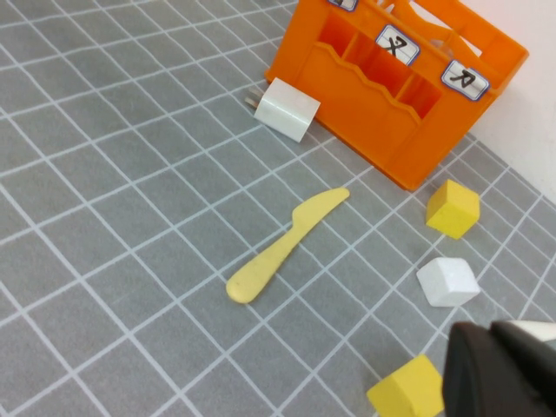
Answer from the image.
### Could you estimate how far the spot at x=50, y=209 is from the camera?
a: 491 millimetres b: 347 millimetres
b

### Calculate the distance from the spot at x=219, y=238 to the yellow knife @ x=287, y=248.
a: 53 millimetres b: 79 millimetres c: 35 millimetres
a

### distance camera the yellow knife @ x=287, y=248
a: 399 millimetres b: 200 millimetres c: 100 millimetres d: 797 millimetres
a

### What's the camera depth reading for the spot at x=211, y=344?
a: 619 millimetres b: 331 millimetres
b

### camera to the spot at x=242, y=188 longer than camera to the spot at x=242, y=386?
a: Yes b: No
a

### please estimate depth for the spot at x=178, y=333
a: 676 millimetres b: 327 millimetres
b

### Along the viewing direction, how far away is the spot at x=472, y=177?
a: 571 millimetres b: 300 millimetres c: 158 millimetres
a

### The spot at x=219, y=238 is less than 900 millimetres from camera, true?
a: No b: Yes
b

